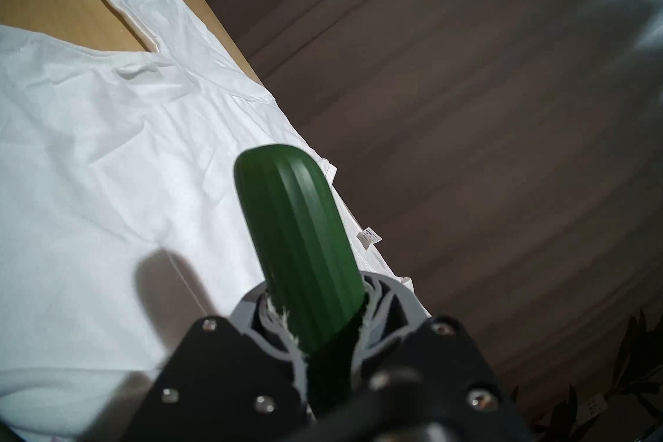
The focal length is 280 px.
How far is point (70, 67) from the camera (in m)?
0.115
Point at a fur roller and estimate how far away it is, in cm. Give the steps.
Location: (300, 246)
Opposite edges: (267, 287), (353, 258)
Size in the image = sqrt((353 - 267)**2 + (287 - 258)**2) = 91 px
Physical size ~ 3.0 cm
Depth = focal length * physical size / size in the image = 280 * 3.0 / 91 = 9.2 cm
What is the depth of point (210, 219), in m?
0.153
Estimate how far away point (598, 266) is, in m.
0.905
